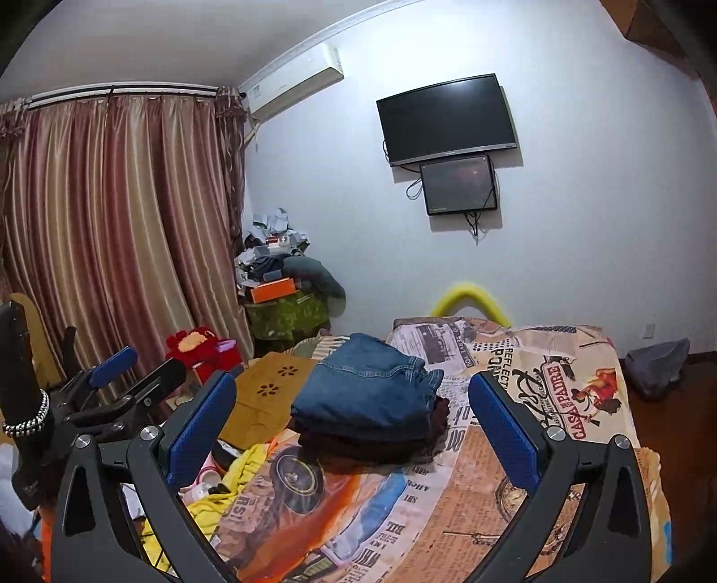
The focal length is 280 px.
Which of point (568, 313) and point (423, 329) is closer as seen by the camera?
point (423, 329)

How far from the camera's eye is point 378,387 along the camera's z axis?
1.524 ft

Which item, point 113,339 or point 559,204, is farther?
point 113,339

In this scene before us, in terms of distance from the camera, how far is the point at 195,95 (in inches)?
63.24

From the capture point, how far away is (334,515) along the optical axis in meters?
0.363

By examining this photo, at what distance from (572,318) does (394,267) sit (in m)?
1.154

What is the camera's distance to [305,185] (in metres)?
1.886

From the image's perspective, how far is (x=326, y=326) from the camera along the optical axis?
82.23 inches

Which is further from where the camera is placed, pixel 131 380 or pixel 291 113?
pixel 291 113

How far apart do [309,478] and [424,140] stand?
5.069 feet

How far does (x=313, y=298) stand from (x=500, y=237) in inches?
50.07

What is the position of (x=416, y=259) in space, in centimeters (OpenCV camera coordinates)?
(40.7, -23.1, 162.1)

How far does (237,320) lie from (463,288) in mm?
1507

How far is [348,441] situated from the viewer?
1.430 feet

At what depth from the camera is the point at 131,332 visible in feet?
4.295

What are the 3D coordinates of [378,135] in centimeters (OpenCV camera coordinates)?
(18.2, -99.7, 148.3)

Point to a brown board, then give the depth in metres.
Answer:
[265, 399], 0.869 metres

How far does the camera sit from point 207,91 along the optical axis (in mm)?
1657
